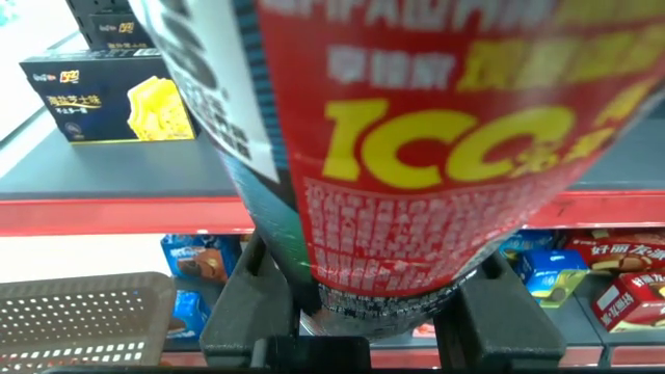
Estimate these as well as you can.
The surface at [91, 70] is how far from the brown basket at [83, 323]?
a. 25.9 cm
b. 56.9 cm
a
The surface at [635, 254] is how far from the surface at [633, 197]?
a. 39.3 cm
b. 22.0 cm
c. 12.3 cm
a
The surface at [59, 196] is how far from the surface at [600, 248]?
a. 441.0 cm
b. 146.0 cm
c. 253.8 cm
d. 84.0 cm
d
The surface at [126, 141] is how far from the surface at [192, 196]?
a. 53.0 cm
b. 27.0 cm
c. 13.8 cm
c
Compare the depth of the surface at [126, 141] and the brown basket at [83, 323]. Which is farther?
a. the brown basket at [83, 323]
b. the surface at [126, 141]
b
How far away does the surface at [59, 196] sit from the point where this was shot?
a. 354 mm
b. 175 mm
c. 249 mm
a
